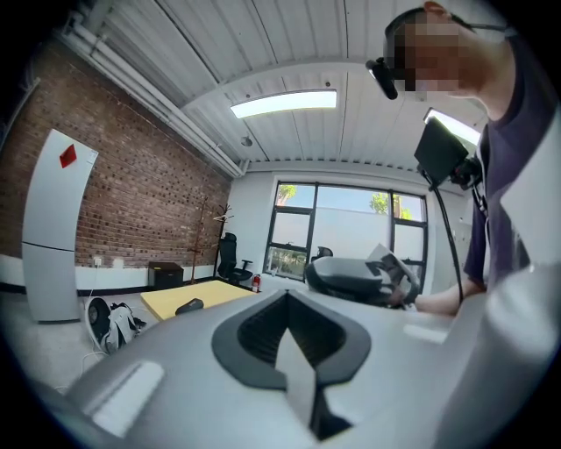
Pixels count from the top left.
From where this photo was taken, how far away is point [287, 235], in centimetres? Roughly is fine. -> 275 centimetres
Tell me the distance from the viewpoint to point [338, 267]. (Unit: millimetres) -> 116 millimetres
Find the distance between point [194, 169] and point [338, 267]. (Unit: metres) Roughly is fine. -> 2.72 metres
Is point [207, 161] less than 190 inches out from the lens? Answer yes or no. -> yes
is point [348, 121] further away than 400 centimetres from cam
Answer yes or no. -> no
